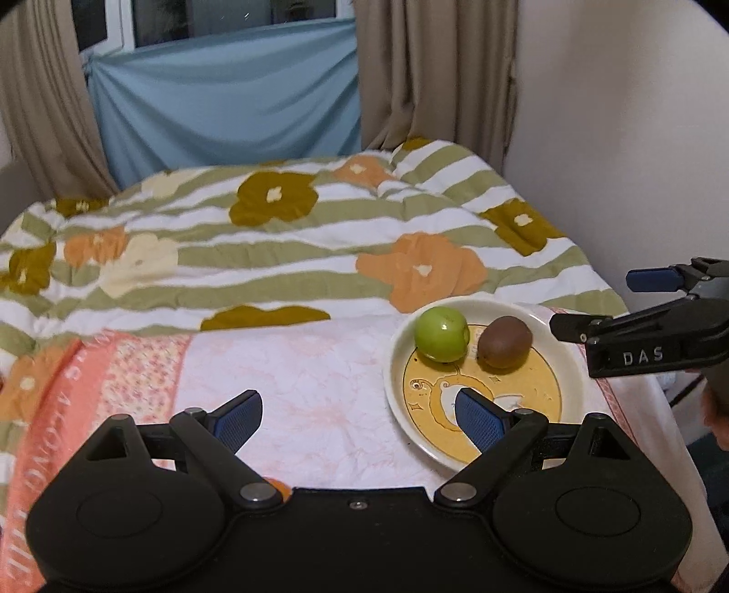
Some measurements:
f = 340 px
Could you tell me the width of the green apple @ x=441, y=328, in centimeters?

5.2 cm

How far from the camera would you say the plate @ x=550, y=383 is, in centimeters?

30.2 cm

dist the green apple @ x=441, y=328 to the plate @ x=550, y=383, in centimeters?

13.3 cm

